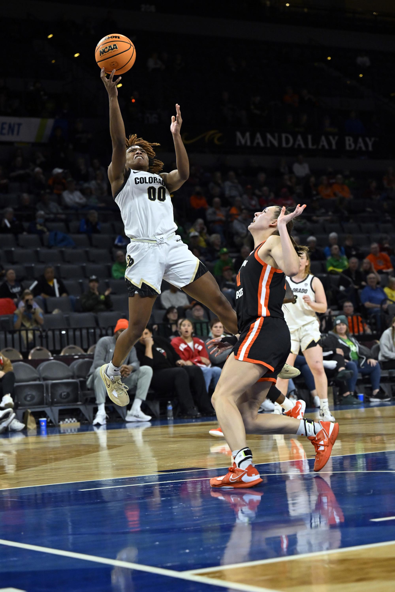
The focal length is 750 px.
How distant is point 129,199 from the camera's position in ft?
18.6

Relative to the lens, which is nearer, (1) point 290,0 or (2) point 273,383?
(2) point 273,383

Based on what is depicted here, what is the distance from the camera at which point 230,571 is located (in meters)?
2.61

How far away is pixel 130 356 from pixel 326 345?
124 inches

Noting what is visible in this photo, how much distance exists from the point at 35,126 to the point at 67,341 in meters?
7.93

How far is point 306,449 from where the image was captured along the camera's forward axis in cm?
640

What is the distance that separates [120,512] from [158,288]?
206cm

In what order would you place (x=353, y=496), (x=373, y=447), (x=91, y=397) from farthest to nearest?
(x=91, y=397), (x=373, y=447), (x=353, y=496)

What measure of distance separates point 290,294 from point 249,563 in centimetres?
512

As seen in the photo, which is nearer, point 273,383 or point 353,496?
point 353,496

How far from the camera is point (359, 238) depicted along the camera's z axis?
719 inches

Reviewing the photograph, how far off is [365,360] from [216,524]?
9.30 metres

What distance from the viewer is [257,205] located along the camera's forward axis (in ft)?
60.8

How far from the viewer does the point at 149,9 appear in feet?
73.9

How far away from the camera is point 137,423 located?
10211 millimetres

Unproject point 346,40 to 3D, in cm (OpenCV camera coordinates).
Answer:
(514, -880, 2584)

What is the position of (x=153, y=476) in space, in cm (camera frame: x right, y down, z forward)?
(-30, 125, 520)

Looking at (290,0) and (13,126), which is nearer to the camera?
(13,126)

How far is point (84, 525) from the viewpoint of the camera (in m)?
3.61

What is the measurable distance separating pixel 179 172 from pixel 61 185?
11.6 meters

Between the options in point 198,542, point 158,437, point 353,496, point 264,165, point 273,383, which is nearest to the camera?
point 198,542

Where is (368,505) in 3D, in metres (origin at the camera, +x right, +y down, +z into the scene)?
(0.84, 1.02, 3.66)

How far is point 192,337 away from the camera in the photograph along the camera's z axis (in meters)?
11.4
